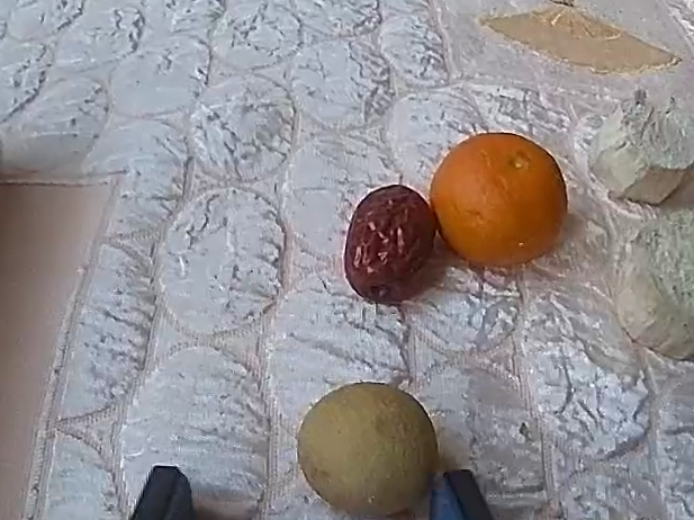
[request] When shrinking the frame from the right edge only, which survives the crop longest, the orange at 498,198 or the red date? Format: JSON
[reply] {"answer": "the red date"}
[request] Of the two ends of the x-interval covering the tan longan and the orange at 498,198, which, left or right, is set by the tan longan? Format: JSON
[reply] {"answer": "left"}
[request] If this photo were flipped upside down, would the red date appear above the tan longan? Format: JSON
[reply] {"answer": "no"}
